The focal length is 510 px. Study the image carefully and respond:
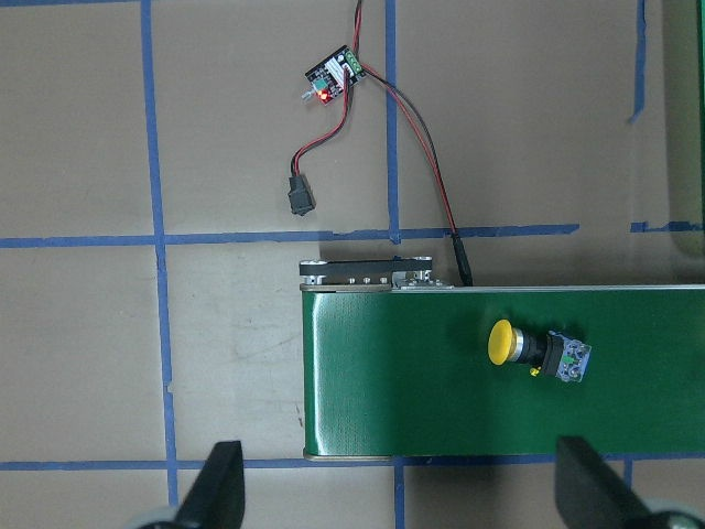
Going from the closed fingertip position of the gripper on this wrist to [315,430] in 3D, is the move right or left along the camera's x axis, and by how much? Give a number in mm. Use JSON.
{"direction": "left", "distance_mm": 48}

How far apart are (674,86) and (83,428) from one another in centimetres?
69.6

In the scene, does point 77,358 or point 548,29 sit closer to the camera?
point 548,29

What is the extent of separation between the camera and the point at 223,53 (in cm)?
50.3

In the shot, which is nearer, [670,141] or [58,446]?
[670,141]

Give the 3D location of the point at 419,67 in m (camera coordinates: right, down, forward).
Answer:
(0.063, -0.195, 0.502)

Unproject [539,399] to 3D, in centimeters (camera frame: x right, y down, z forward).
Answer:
(16.3, 11.8, 45.2)

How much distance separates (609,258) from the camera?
51.6 cm

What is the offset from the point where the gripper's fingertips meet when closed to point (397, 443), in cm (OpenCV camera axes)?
(2.5, 10.0, 29.5)

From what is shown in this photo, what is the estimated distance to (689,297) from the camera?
0.446m

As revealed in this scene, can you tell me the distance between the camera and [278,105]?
50.7cm

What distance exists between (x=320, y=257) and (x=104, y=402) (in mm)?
275

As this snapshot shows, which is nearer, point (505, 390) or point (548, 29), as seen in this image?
point (505, 390)

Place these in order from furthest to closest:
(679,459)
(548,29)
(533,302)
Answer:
(679,459)
(548,29)
(533,302)

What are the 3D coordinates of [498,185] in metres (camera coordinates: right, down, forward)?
(0.143, -0.081, 0.511)

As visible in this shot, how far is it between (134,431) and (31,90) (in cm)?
36.3

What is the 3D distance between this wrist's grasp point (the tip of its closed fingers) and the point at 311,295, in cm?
29.4

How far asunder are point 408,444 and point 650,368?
8.83 inches

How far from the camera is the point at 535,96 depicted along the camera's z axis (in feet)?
1.650

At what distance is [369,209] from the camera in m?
0.515

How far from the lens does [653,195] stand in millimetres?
510

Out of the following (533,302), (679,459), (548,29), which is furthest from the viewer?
(679,459)

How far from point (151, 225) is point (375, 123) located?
0.248 metres

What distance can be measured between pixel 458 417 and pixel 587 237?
22.5 cm

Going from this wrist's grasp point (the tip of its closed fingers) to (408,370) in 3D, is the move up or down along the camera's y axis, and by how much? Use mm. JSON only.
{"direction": "down", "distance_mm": 34}

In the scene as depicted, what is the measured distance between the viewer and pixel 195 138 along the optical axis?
0.511m

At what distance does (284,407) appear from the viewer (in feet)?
1.754
